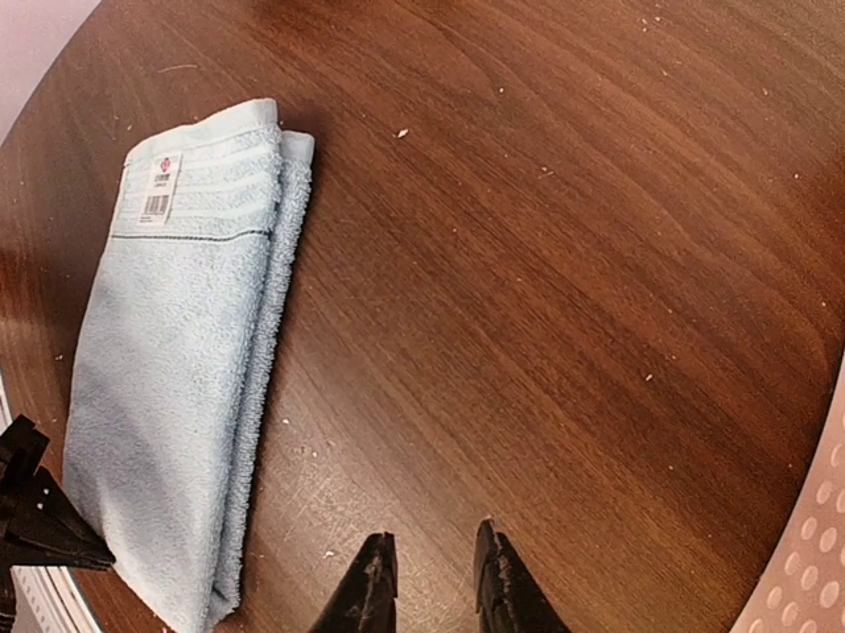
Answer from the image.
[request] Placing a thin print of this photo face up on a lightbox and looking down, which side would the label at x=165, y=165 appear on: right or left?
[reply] left
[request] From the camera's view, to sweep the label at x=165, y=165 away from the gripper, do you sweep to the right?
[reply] no
